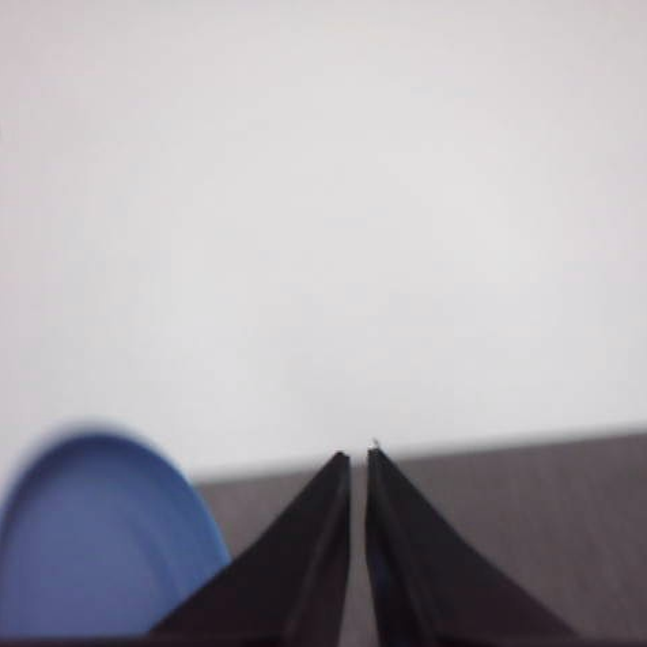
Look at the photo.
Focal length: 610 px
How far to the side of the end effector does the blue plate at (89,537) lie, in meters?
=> left: 0.150 m
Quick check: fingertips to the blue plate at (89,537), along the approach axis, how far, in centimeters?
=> 17.5 cm
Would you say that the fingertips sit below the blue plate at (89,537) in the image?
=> no
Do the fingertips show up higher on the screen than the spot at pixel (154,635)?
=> yes
